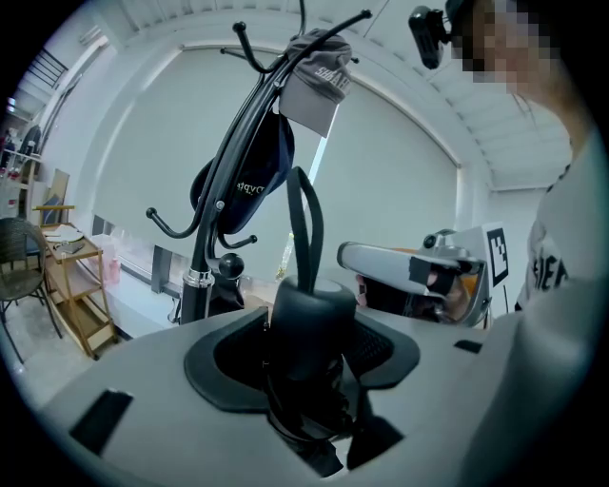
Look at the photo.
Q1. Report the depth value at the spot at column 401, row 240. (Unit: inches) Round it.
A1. Approximately 41 in.

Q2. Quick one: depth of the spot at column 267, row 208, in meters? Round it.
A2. Looks like 0.80 m.

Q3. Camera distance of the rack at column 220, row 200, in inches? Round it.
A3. Approximately 7 in.

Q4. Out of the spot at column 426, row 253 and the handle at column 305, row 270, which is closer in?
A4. The closer one is the handle at column 305, row 270.

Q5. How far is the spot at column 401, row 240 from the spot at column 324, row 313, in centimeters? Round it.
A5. They're about 124 cm apart.

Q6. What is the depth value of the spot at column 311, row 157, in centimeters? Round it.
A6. That's 83 cm.

